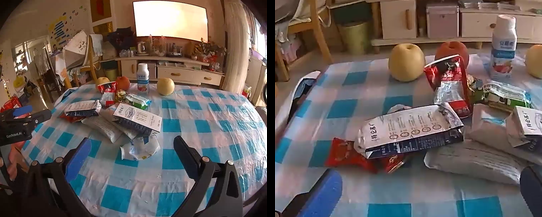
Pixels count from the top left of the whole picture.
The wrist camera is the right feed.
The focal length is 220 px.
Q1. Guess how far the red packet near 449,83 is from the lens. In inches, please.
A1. Approximately 14.6 inches

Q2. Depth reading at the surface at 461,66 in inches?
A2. Approximately 14.9 inches

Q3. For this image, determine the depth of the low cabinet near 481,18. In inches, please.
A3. Approximately 53.2 inches

